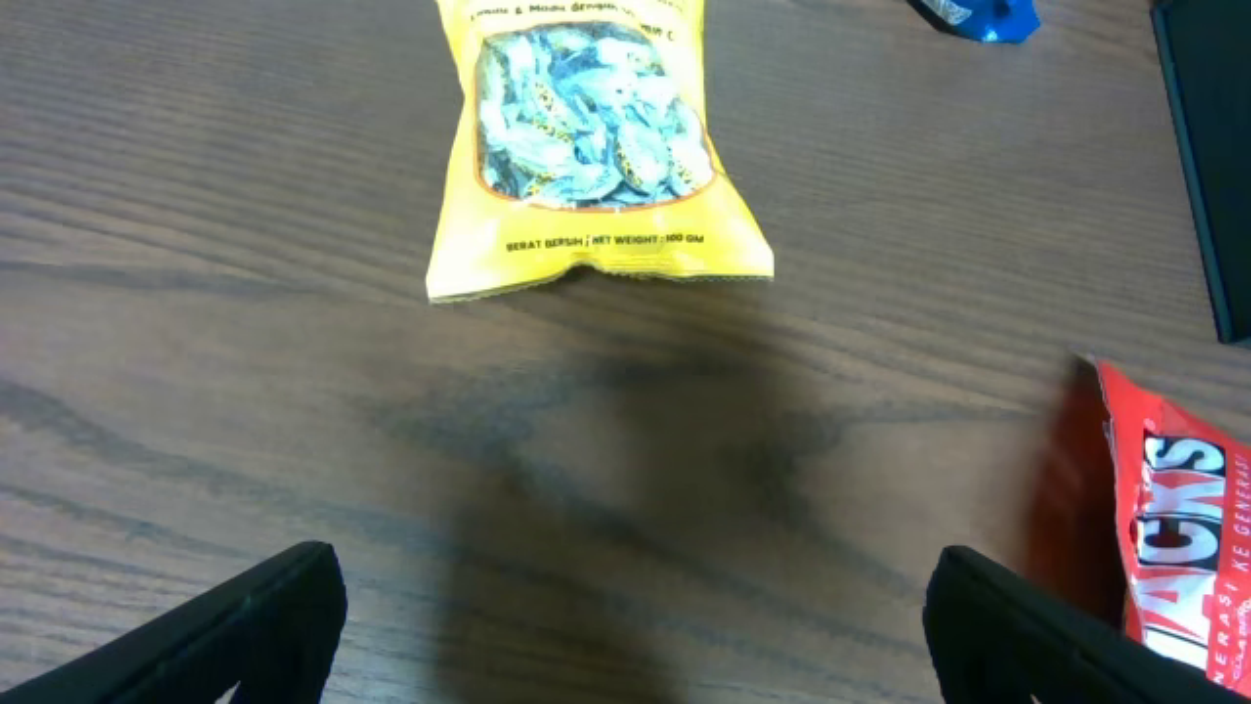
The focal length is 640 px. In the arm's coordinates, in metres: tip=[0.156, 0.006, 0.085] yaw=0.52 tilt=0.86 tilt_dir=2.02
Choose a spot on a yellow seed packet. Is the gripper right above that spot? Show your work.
Yellow seed packet: at (589, 182)
Spot straight below the gripper: (599, 600)
Error right in the image ≈ -0.007 m
Error up in the image ≈ 0.124 m
Image right, in the arm's axes = (cos(yaw), sin(yaw)) = (cos(0.52), sin(0.52)) = (0.868, 0.497)
Image up, in the arm's axes = (-sin(yaw), cos(yaw)) = (-0.497, 0.868)
Move = error right × image right + error up × image up = -0.007 × (0.868, 0.497) + 0.124 × (-0.497, 0.868) = (-0.068, 0.104) m
Goal = tip + move = (0.156, 0.006) + (-0.068, 0.104) = (0.088, 0.110) m
Length of the move = √((-0.068)² + 0.104²) = 0.124 m
Lined up (within 0.02 m)? 0.124 ≥ 0.02, so no
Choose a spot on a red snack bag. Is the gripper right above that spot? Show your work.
Red snack bag: at (1183, 470)
Spot straight below the gripper: (599, 600)
Error right in the image ≈ 0.174 m
Error up in the image ≈ 0.036 m
Image right, in the arm's axes = (cos(yaw), sin(yaw)) = (cos(0.52), sin(0.52)) = (0.868, 0.497)
Image up, in the arm's axes = (-sin(yaw), cos(yaw)) = (-0.497, 0.868)
Move = error right × image right + error up × image up = 0.174 × (0.868, 0.497) + 0.036 × (-0.497, 0.868) = (0.133, 0.118) m
Goal = tip + move = (0.156, 0.006) + (0.133, 0.118) = (0.289, 0.124) m
Length of the move = √(0.133² + 0.118²) = 0.178 m
Lined up (within 0.02 m)? 0.178 ≥ 0.02, so no
